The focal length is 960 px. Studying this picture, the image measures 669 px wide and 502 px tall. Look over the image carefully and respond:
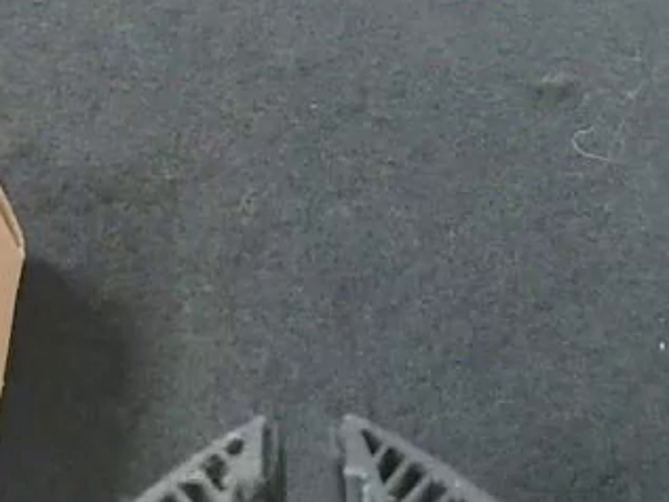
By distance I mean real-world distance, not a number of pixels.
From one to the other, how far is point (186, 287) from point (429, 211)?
0.060 metres

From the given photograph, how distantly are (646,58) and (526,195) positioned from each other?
5.8 centimetres

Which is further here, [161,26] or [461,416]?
[161,26]

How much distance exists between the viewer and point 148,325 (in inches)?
8.43

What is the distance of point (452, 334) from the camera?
21.0 cm

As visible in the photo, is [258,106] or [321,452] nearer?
[321,452]

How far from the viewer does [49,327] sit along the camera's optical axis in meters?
0.215

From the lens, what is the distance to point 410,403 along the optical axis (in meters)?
0.201

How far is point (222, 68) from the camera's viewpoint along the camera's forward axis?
0.259 metres

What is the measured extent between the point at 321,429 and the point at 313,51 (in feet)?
0.363

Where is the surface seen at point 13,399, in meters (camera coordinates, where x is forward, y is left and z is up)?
(0.205, 0.068, -0.032)

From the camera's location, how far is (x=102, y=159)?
24.2 cm

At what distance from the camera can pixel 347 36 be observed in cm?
26.4

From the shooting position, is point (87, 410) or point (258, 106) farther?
point (258, 106)

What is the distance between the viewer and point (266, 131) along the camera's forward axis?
24.6cm

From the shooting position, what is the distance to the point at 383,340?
0.688ft

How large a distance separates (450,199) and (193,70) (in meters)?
0.079

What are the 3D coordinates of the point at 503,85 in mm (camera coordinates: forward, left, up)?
(252, -44, 43)

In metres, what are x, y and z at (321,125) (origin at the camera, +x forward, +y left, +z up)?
(0.247, 0.003, 0.032)

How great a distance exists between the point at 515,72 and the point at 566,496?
11.7cm

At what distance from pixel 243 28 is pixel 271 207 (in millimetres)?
62
